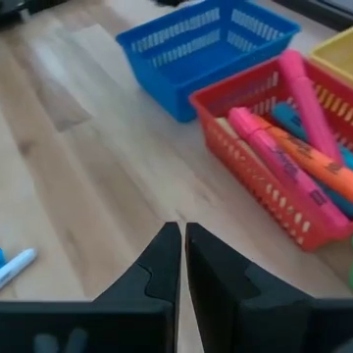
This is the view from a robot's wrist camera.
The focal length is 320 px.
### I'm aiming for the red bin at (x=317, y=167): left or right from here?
right

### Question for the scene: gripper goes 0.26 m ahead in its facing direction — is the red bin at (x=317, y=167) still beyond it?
no

